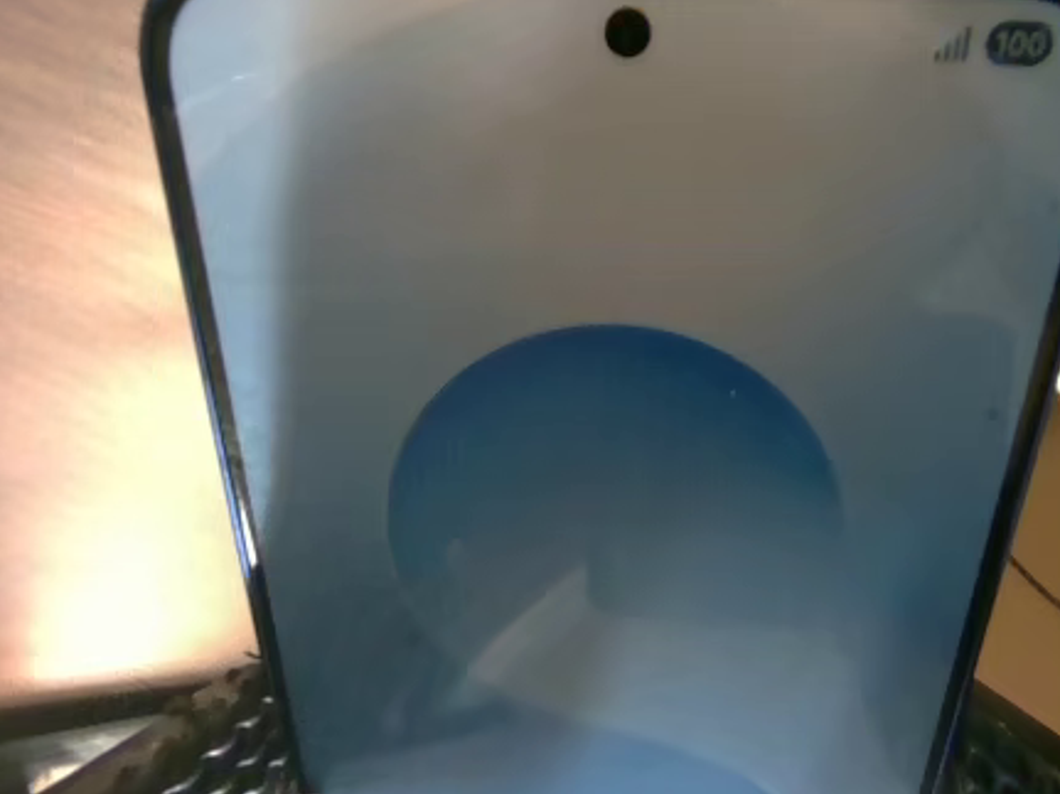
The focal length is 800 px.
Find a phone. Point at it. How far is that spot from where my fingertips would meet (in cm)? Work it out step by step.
Where the fingertips would meet: at (618, 714), depth ≈ 9.5 cm
Phone: at (633, 244), depth ≈ 6.9 cm
Ahead = object depth - fingertip depth = 6.9 - 9.5 = -2.6 cm
Right of the fingertips ≈ 0.2 cm
Down from the fingertips ≈ -5.0 cm
Total distance = √(ahead² + right² + down²) = √((-2.6)² + 0.2² + (-5.0)²) = 5.6 cm
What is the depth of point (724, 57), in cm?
6.3
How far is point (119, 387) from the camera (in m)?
0.222
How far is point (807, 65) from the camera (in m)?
0.062
